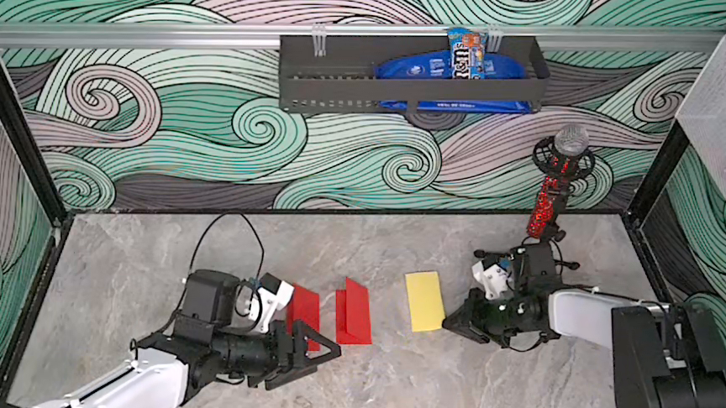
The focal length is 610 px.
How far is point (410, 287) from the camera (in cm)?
110.8
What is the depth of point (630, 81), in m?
1.053
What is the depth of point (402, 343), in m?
1.042
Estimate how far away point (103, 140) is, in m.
1.159
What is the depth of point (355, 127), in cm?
112.3
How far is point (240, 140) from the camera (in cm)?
115.8
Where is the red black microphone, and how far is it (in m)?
(565, 156), 0.971 m
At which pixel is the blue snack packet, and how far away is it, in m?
(466, 55), 0.917 m
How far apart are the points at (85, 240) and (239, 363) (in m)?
0.590
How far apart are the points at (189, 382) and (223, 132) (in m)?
0.610
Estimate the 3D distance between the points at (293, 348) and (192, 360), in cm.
15.1
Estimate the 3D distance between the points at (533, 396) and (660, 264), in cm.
45.9
